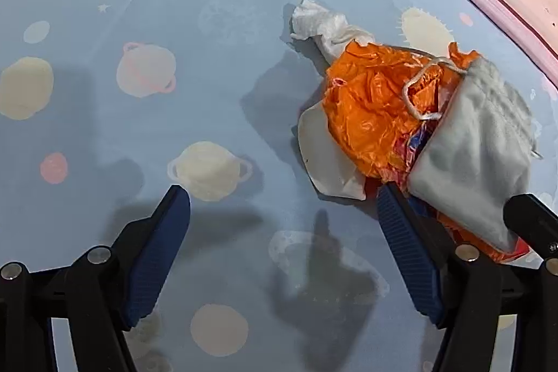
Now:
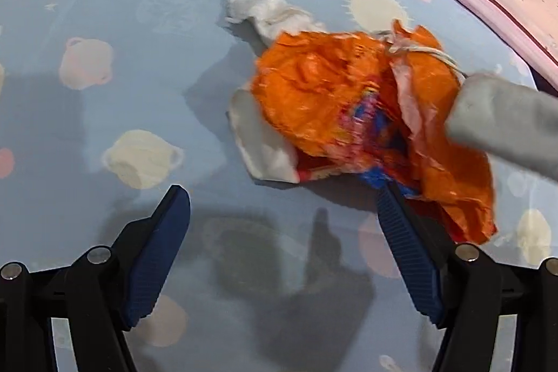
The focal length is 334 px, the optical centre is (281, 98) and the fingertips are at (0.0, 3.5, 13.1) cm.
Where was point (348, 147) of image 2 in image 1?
[399, 173]
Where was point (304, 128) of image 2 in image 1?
[364, 149]
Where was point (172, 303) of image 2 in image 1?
[234, 312]
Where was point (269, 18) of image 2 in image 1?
[334, 37]
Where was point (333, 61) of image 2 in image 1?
[397, 84]
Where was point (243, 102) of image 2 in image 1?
[314, 118]
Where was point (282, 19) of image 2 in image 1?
[346, 39]
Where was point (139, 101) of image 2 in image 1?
[204, 112]
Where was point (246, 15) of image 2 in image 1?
[313, 33]
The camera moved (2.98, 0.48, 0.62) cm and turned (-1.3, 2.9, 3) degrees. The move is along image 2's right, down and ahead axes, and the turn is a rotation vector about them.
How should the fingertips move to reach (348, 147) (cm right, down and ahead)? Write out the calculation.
Match in image 1: (399, 173)
Lens distortion: too large to triangulate
Estimated depth: about 14.2 cm
Right of the camera = (x - centre x) * depth / focal length = (348 - 281) * 14.2 / 334 = 2.8 cm
Down from the camera = (y - centre y) * depth / focal length = (147 - 98) * 14.2 / 334 = 2.1 cm
From the fingertips = (right, down, depth) - fingertips = (2.8, 2.1, 14.2) - (0.0, 3.5, 13.1) = (2.8, -1.4, 1.1) cm
Between the fingers? maybe
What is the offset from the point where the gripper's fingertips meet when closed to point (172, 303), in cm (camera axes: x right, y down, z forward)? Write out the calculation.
Match in image 1: (234, 312)
Lens distortion: too large to triangulate
Estimated depth: about 13.8 cm
Right of the camera: about -5.5 cm
Down from the camera: about 10.3 cm
From the fingertips = (right, down, depth) - fingertips = (-5.5, 10.3, 13.8) - (0.0, 3.5, 13.1) = (-5.5, 6.8, 0.7) cm
Between the fingers? no
